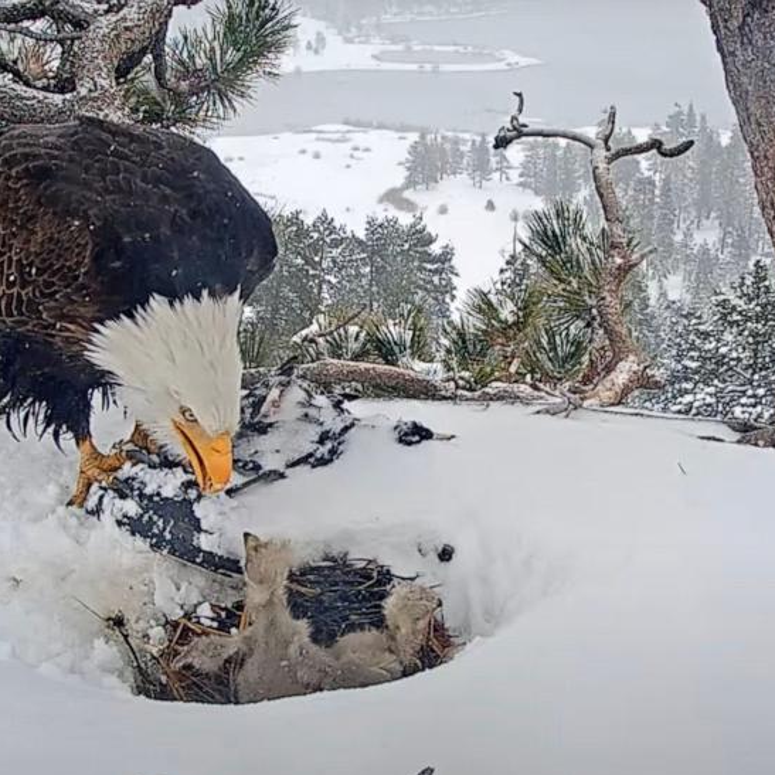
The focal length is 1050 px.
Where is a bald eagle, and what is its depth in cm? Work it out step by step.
Pixel: (106, 284)
Edges: (7, 133), (228, 482)
Size in the image = sqrt((228 - 7)**2 + (482 - 133)**2) = 413 px
True size ~ 46.0 cm
Distance = focal length * true size / size in the image = 1050 * 46.0 / 413 = 116.9 cm
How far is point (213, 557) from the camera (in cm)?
104.9
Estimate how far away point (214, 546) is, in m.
1.053
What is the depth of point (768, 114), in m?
1.448
